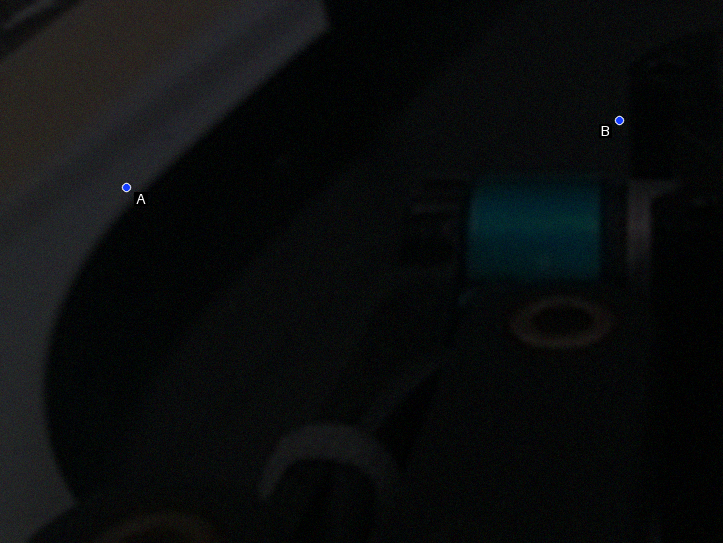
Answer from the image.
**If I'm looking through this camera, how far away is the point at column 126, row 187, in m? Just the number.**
0.393

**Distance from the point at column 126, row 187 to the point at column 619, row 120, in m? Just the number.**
0.151

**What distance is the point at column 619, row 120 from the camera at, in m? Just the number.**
0.368

